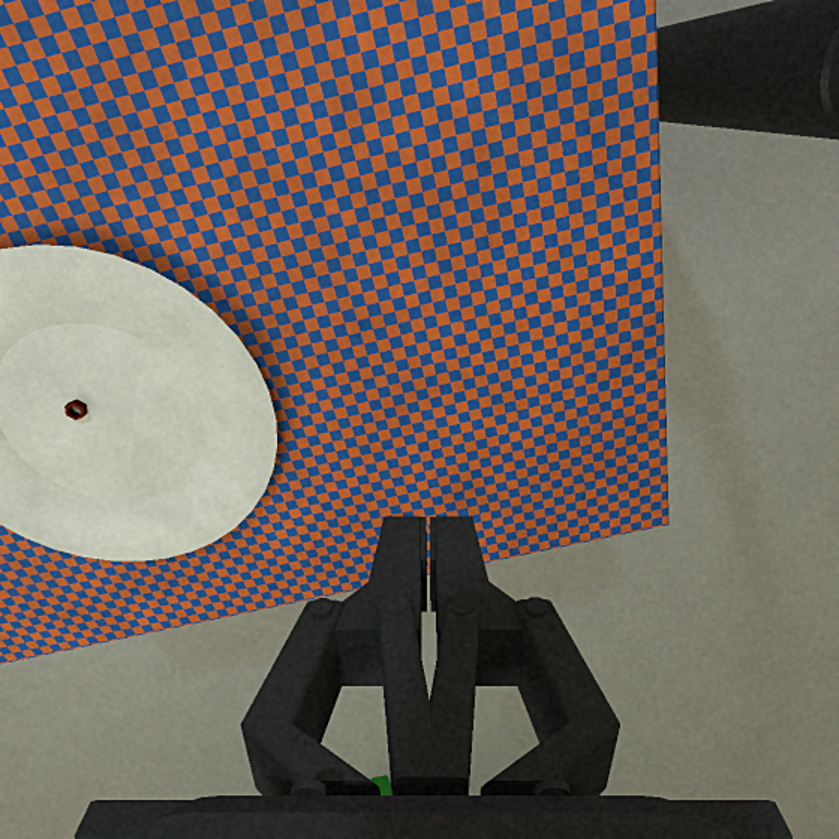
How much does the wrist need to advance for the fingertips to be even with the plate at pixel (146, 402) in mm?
Approximately 277 millimetres
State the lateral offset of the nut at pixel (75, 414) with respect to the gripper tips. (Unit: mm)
Left: 263 millimetres
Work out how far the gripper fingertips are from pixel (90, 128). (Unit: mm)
Approximately 357 millimetres
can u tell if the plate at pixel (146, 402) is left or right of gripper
Left
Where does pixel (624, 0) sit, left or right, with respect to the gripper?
Right
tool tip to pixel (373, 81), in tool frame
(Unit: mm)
Left: 32 millimetres, then up: 114 millimetres, then forward: 289 millimetres
